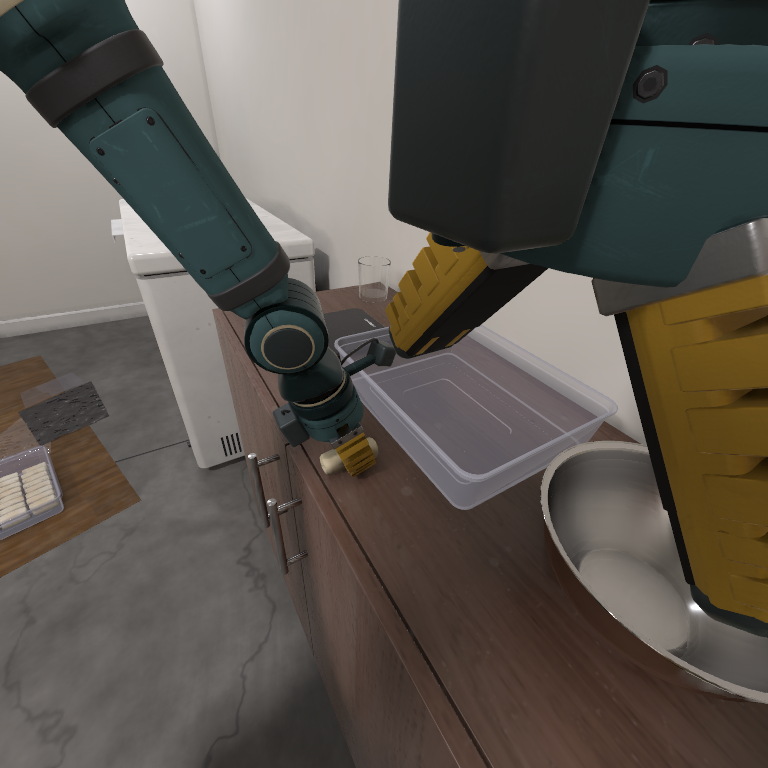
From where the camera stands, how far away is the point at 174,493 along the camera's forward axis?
1.382 meters

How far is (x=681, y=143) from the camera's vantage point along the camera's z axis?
5.7cm

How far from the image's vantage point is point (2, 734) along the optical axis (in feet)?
2.726

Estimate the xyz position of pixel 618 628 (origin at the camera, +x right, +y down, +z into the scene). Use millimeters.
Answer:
(162, 169, 257)

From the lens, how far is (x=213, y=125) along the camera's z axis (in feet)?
7.375

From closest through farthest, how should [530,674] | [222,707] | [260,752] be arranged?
[530,674] < [260,752] < [222,707]

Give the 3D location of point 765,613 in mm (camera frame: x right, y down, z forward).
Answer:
(74, 44, 72)

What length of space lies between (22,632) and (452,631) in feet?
4.274

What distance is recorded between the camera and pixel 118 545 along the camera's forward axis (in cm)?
120.6

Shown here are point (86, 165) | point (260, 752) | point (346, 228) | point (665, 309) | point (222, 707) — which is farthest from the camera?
point (86, 165)

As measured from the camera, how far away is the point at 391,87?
80.7 centimetres

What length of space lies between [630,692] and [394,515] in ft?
0.794

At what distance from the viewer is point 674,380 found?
0.074 meters

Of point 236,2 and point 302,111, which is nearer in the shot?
point 302,111

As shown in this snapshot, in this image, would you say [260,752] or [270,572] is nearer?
[260,752]

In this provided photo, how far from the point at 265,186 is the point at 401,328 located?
6.176ft

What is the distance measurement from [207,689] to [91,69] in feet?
3.935

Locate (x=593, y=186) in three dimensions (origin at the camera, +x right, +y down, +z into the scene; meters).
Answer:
(0.036, -0.034, 0.064)

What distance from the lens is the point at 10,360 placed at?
6.696ft

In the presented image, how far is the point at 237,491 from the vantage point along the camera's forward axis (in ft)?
4.606

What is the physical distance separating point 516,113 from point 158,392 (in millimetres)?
2163

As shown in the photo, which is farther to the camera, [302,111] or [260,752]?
[302,111]

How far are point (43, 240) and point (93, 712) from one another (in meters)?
2.377
